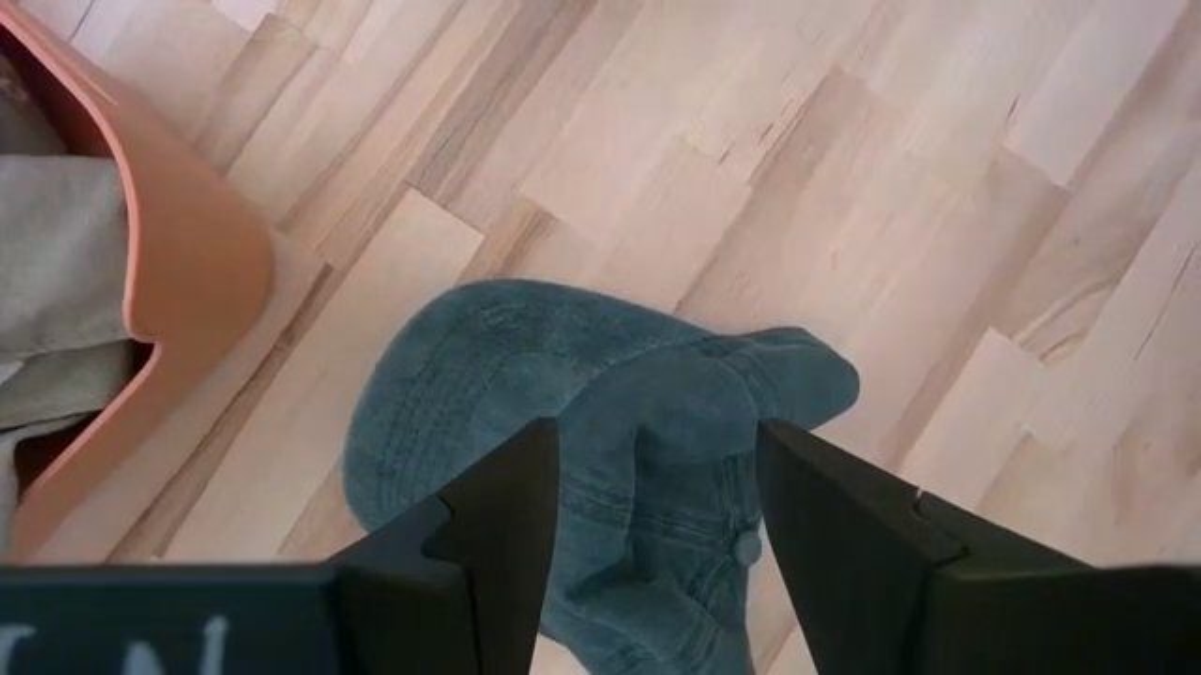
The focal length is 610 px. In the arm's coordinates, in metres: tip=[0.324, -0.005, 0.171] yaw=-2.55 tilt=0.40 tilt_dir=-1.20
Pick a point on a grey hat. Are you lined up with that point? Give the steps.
Grey hat: pixel (518, 349)
Spot straight below the gripper: (603, 407)
Offset right in the picture ≈ -0.033 m
Offset up in the picture ≈ 0.024 m
Picture right, in the arm's axes = (cos(yaw), sin(yaw)) = (cos(-2.55), sin(-2.55)) = (-0.830, -0.558)
Picture up, in the arm's axes = (-sin(yaw), cos(yaw)) = (0.558, -0.830)
Move = offset right × picture right + offset up × picture up = -0.033 × (-0.830, -0.558) + 0.024 × (0.558, -0.830) = (0.041, -0.002) m
Target = tip + move = (0.324, -0.005) + (0.041, -0.002) = (0.365, -0.007) m
Distance to move = √(0.041² + (-0.002)²) = 0.041 m
Lined up (within 0.02 m)? 0.041 ≥ 0.02, so no
